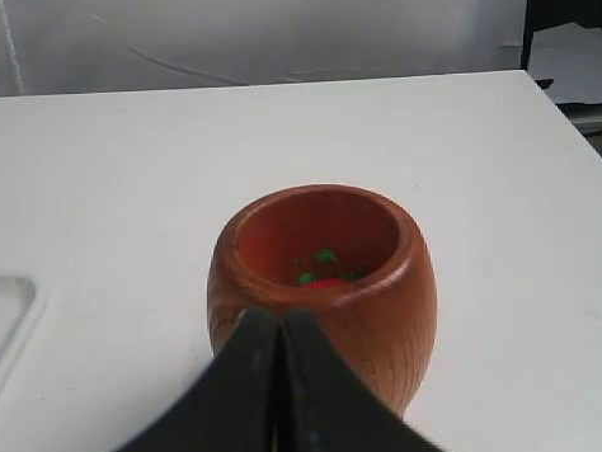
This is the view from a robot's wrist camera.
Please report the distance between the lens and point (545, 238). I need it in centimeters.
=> Looks like 43.5 centimeters.
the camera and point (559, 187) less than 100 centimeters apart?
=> yes
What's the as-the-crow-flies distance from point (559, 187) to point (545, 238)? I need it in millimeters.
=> About 71 millimeters apart.
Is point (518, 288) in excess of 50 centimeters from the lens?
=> no
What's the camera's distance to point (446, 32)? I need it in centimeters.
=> The camera is 74.5 centimeters from point (446, 32).
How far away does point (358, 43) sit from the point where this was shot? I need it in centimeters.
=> 75.2 centimeters.
